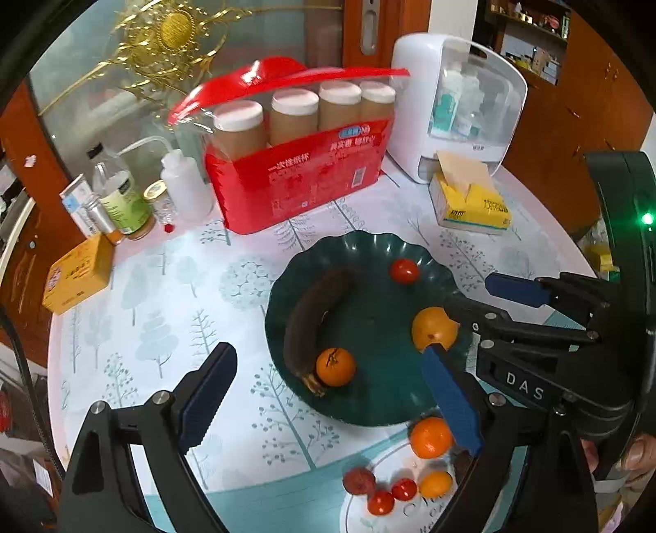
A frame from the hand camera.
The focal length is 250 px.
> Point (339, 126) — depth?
The depth is 10.8in.
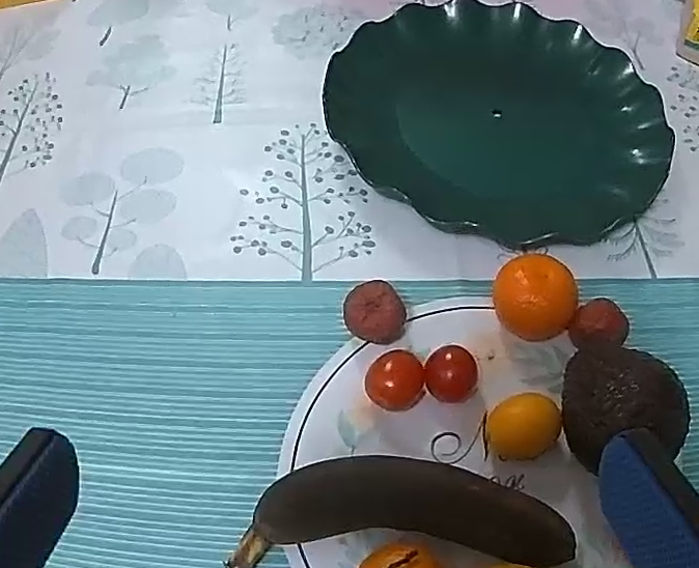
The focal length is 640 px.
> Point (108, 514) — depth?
The depth is 11.0in.
